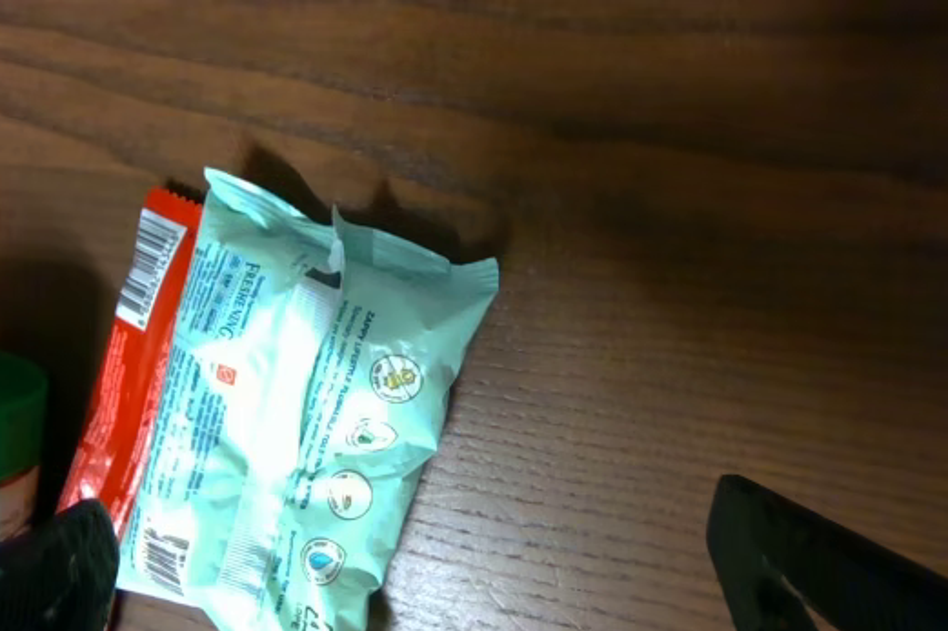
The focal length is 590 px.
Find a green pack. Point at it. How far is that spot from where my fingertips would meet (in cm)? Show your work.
Where the fingertips would meet: pixel (395, 541), depth ≈ 9.5 cm
Green pack: pixel (332, 315), depth ≈ 14.2 cm
Ahead = object depth - fingertip depth = 14.2 - 9.5 = 4.7 cm
Right of the fingertips ≈ -1.5 cm
Down from the fingertips ≈ -3.7 cm
Straight-line distance = √(ahead² + right² + down²) = √(4.7² + (-1.5)² + (-3.7)²) = 6.2 cm
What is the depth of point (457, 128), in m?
0.155
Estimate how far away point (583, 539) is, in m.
0.157
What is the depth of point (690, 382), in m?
0.147
